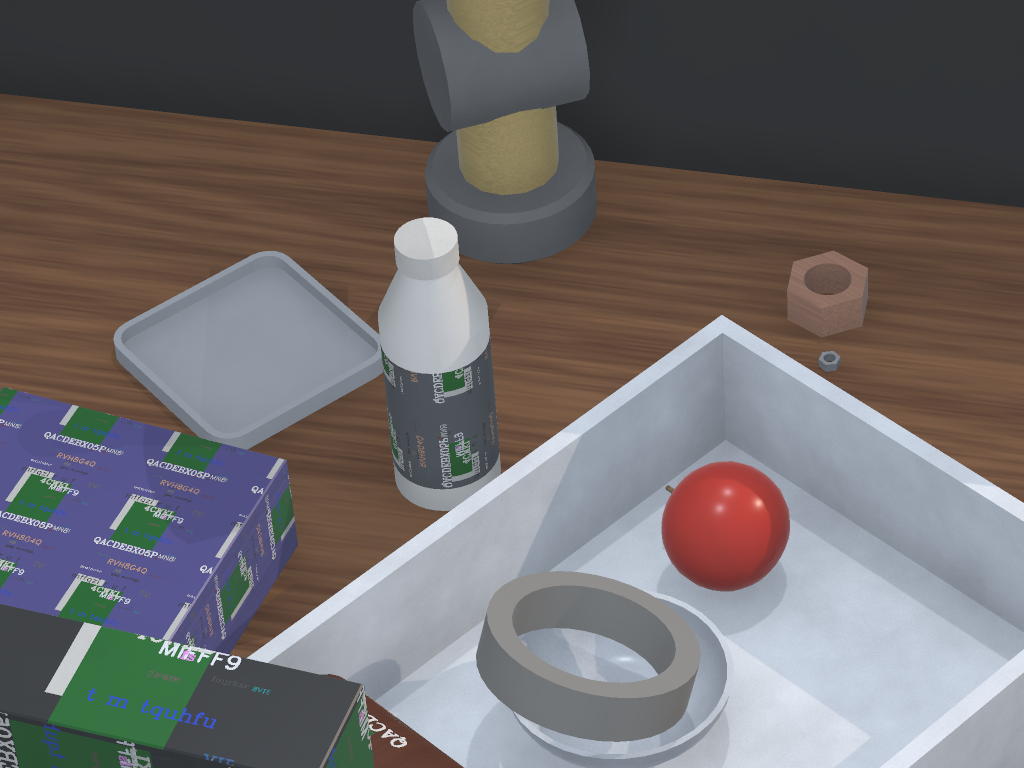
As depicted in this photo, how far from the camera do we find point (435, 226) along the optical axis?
6.206 ft

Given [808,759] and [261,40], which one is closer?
[808,759]

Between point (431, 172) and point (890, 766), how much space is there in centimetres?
50.6

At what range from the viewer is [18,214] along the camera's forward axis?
215.5 cm

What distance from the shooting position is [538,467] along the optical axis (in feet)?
6.18

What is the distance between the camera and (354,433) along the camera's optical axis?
201.6cm

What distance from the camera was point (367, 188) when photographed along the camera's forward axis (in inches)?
84.80

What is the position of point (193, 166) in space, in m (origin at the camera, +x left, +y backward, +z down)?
(0.172, -2.176, -0.118)

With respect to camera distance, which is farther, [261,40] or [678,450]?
[261,40]

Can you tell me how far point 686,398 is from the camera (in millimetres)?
1949

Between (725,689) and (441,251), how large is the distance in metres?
0.24

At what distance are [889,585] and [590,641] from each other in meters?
0.15

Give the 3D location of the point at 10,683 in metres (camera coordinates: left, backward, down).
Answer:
(0.190, -1.523, 0.113)

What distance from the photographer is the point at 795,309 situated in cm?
204.9

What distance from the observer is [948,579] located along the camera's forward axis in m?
1.91

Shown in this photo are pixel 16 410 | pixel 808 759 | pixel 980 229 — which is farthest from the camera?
pixel 980 229

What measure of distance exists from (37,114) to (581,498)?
462 mm
